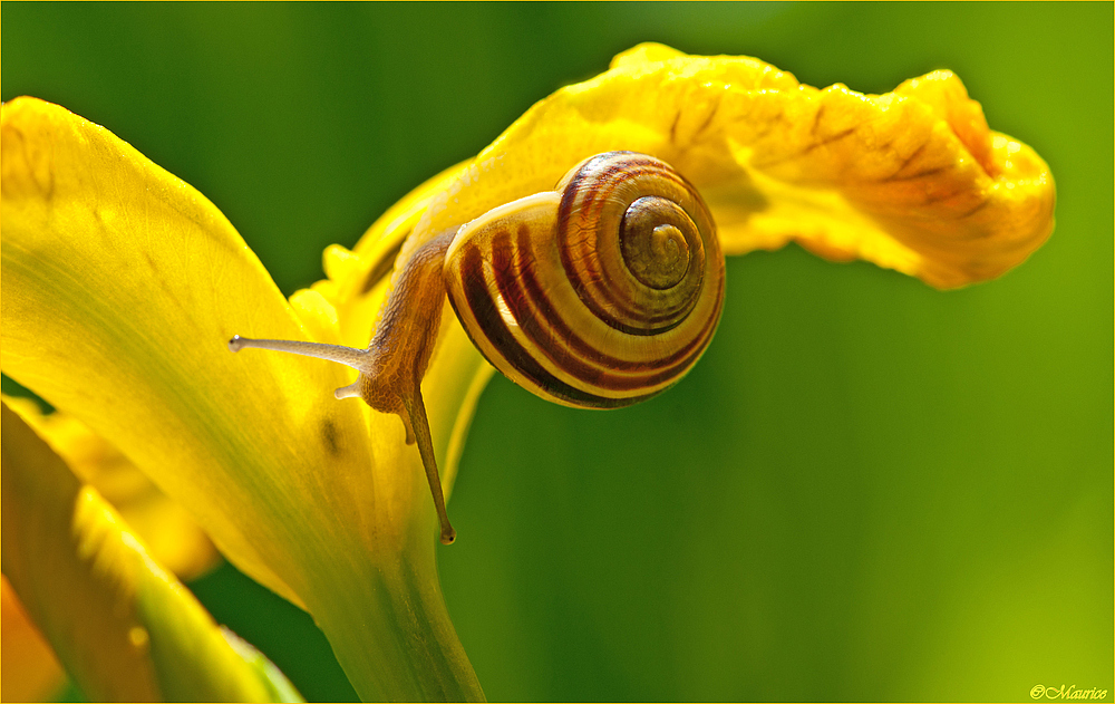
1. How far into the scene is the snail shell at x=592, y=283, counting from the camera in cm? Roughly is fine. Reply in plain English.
I'd say 10 centimeters.
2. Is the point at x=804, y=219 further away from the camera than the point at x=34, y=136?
yes
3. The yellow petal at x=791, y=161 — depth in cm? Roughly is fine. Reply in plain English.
Depth: 11 centimeters.
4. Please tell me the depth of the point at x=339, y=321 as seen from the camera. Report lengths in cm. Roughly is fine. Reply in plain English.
Somewhere near 11 centimeters.
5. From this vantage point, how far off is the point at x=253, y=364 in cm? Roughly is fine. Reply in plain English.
The camera is 10 centimeters from the point at x=253, y=364.
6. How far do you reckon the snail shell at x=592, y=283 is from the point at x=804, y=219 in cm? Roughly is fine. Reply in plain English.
That's roughly 2 centimeters.
